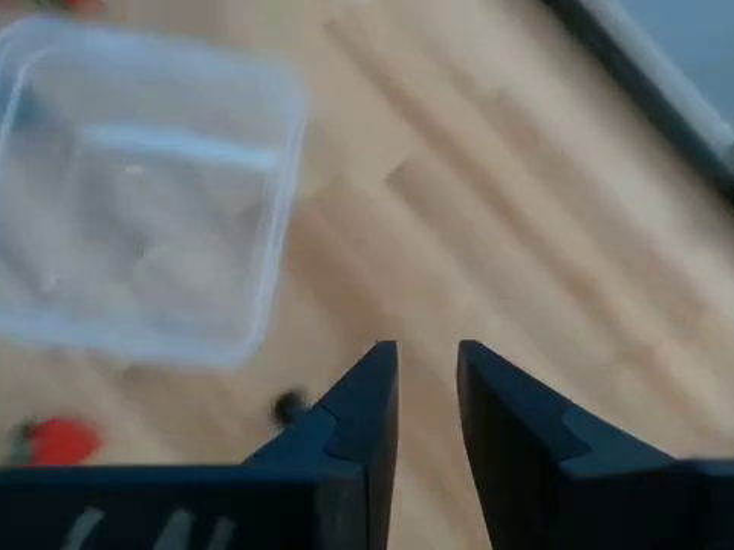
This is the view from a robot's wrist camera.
Straight-line distance, pixel (707, 191) to pixel (442, 410) (cm)?
Around 27.0 centimeters.
How far is pixel (555, 255) from me, looking through this camera (cm)?
Pixel (555, 255) sits about 36.8 centimeters away.
Let me know whether pixel (454, 338) is farther from the camera than 21 centimeters.
yes
